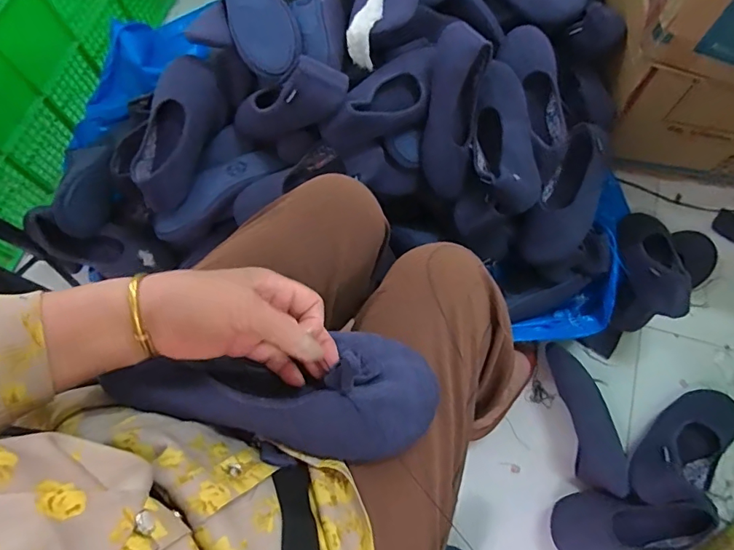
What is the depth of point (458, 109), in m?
0.70
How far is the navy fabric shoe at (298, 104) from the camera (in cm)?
71.9
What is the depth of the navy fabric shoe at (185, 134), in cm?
76.7
